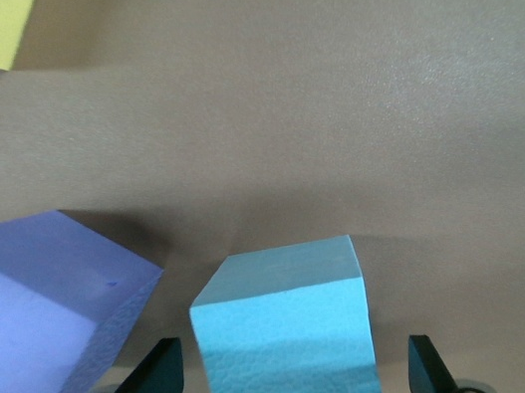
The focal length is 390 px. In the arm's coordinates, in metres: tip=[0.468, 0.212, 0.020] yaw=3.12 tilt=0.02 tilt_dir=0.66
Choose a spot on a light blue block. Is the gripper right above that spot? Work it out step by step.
Light blue block: pixel (289, 352)
Where the gripper would land: (295, 343)
Offset right in the image ≈ 0.001 m
Offset up in the image ≈ 0.014 m (measured parallel to the ground, though from here the point appears below the landing spot)
Image right, in the arm's axes = (cos(yaw), sin(yaw)) = (cos(3.12), sin(3.12)) = (-1.000, 0.022)
Image up, in the arm's axes = (-sin(yaw), cos(yaw)) = (-0.022, -1.000)
Move = offset right × image right + offset up × image up = 0.001 × (-1.000, 0.022) + 0.014 × (-0.022, -1.000) = (-0.001, -0.014) m
New position = tip + move = (0.468, 0.212) + (-0.001, -0.014) = (0.467, 0.198) m
Length of the move = √((-0.001)² + (-0.014)²) = 0.014 m
Lined up (within 0.02 m)? 0.014 < 0.02, so yes
